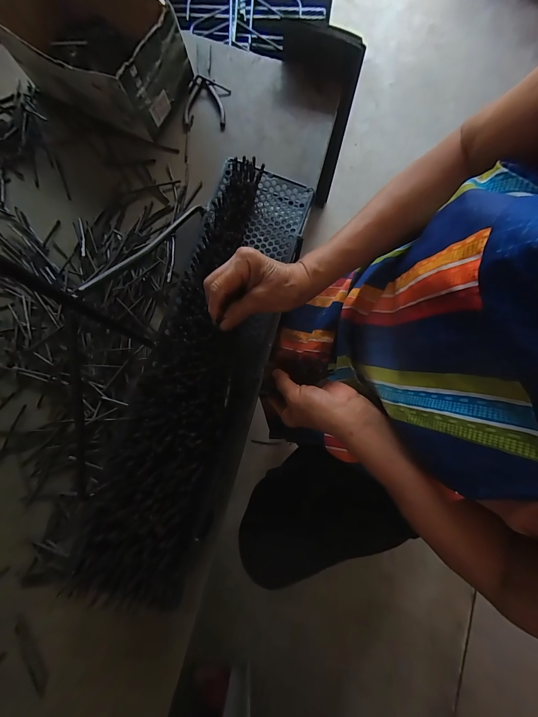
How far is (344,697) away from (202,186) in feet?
4.90

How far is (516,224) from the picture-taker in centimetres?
15.1

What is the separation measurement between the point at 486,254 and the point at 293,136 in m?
0.53

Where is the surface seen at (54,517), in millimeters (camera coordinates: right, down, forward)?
(-328, 242, 425)

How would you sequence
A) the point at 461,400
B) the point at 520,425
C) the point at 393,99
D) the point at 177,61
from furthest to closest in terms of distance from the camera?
the point at 393,99, the point at 177,61, the point at 461,400, the point at 520,425

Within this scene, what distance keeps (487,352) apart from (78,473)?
542 mm

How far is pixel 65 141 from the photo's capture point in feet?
1.79

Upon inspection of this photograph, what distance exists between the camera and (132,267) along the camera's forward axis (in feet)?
1.57

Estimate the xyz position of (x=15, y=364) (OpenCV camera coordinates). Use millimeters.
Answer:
(-415, 10, 456)

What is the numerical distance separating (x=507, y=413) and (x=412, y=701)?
48.60 inches

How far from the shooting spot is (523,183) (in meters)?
0.19

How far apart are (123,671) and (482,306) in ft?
2.01

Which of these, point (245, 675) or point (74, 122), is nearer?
point (74, 122)

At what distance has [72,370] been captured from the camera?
45.8 centimetres

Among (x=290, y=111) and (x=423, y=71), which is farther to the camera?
(x=423, y=71)

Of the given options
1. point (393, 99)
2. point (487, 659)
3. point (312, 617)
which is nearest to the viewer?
point (487, 659)

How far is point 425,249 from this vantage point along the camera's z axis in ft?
0.81

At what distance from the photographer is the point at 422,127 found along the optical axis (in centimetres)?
122.7

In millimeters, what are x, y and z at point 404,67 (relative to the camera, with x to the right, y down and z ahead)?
(603, -1300, 1241)

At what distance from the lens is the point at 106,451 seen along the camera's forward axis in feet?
1.44

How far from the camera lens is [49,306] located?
0.48m

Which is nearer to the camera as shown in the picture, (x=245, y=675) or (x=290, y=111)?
(x=290, y=111)

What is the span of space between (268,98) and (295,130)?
0.311 ft
